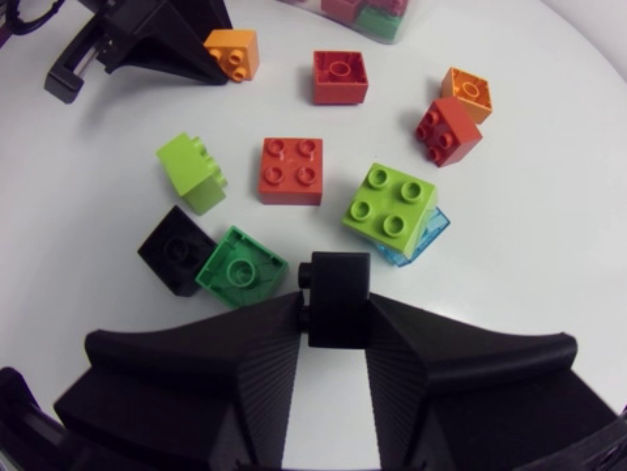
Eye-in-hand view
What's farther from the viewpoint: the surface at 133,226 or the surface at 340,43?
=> The surface at 340,43.
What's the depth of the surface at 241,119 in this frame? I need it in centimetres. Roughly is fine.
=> 17 centimetres.
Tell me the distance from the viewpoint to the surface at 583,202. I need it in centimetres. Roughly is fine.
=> 17 centimetres.
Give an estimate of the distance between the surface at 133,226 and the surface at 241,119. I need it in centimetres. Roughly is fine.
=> 9 centimetres.
